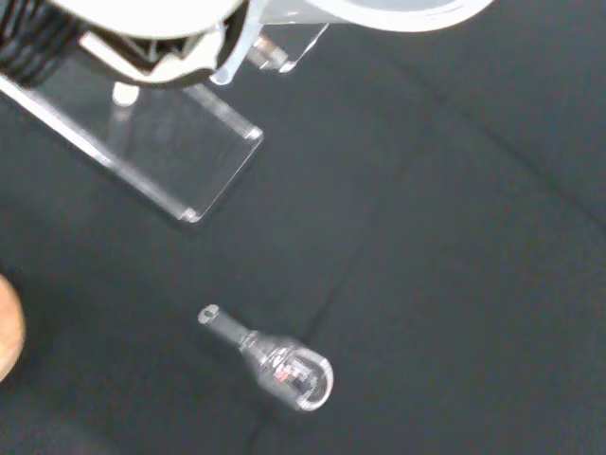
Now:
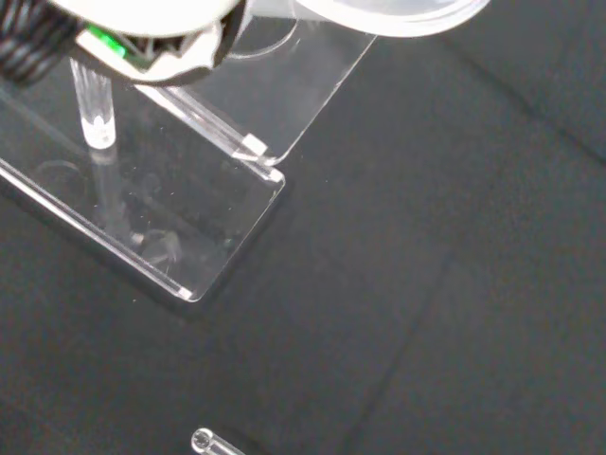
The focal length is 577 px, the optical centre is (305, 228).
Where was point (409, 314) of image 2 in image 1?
[356, 240]
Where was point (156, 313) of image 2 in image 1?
[167, 229]
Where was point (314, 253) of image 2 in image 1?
[284, 193]
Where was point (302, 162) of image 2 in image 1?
[273, 126]
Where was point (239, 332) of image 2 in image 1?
[229, 246]
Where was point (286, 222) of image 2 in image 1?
[263, 169]
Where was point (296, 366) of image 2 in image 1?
[273, 273]
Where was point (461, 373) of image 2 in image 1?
[394, 284]
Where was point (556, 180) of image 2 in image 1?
[462, 150]
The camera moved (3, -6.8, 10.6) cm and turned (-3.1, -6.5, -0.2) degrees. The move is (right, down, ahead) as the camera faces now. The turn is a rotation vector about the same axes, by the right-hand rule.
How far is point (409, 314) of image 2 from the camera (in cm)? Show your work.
Same point in image 1: (356, 240)
Lens distortion: small
With the camera's turn undone = (356, 240) rotated by (3.1, 6.5, 0.2) degrees = (423, 209)
Disparity in y = 209 - 314 = -105 px
Pixels from centre = 209 - 228 = -19 px
Depth = (focal length · move down - pixels from centre · move ahead) / disparity = (577 · (-6.8) - (-19) · 10.6) / (-105) = (-3923.6 - (-201.4)) / (-105) = -3722.2 / (-105) = 35.4 cm
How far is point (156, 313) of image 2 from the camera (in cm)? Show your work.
Same point in image 1: (167, 229)
Lens distortion: small
With the camera's turn undone = (167, 229) rotated by (3.1, 6.5, 0.2) degrees = (235, 198)
Disparity in y = 198 - 313 = -115 px
Pixels from centre = 198 - 228 = -30 px
Depth = (focal length · move down - pixels from centre · move ahead) / disparity = (577 · (-6.8) - (-30) · 10.6) / (-115) = (-3923.6 - (-318)) / (-115) = -3605.6 / (-115) = 31.4 cm
